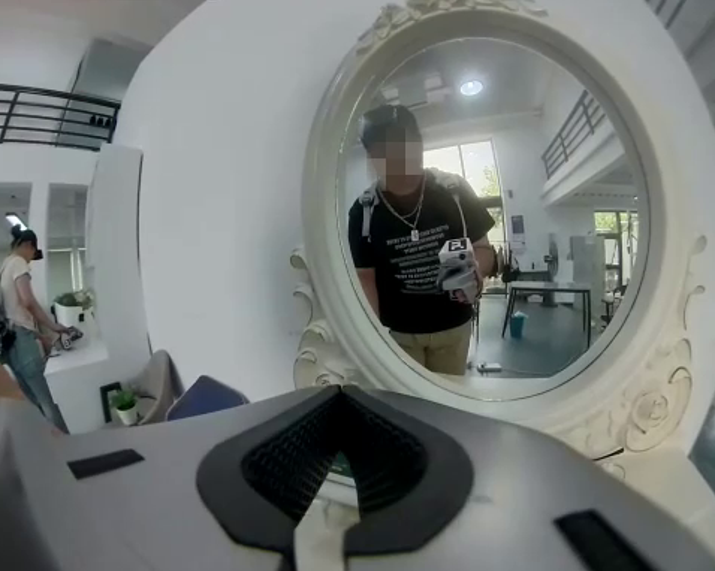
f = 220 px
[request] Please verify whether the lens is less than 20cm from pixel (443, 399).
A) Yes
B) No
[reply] B) No
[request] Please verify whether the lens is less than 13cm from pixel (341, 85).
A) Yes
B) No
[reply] B) No
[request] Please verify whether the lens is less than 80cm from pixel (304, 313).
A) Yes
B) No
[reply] A) Yes
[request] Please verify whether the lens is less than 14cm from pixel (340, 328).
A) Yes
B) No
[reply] B) No
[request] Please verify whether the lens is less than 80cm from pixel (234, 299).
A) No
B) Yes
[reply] B) Yes
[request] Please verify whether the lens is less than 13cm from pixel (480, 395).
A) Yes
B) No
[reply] B) No
